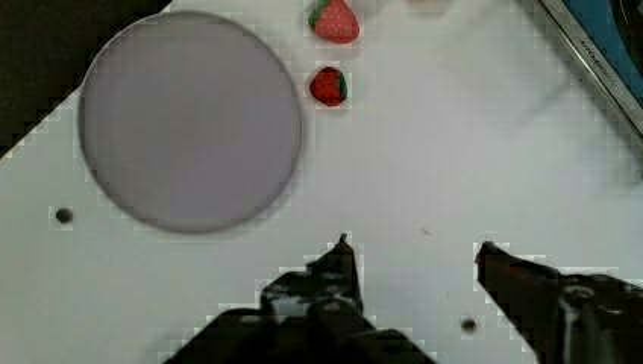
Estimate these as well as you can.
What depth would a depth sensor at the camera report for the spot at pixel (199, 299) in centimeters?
52.9 centimeters
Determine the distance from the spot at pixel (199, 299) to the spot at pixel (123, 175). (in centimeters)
16.2 centimeters
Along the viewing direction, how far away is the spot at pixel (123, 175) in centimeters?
51.5 centimeters
